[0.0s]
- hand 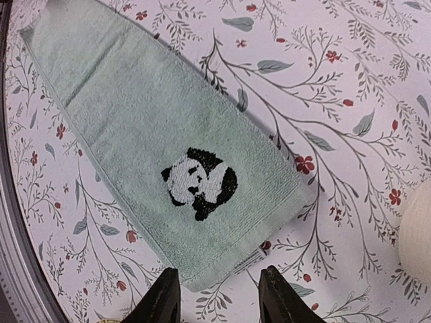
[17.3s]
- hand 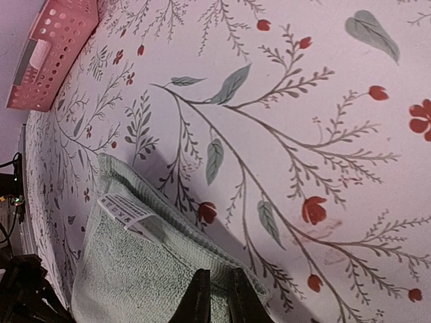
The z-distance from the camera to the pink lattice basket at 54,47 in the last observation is 23.7 cm.
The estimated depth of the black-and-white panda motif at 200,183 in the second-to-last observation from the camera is 18.6 cm.
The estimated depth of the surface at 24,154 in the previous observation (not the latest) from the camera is 24.2 cm.
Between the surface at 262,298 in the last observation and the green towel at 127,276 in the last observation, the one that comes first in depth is the surface at 262,298 in the last observation.
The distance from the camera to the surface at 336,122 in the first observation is 17.2 cm.
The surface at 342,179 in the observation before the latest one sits 16.6 cm from the camera.
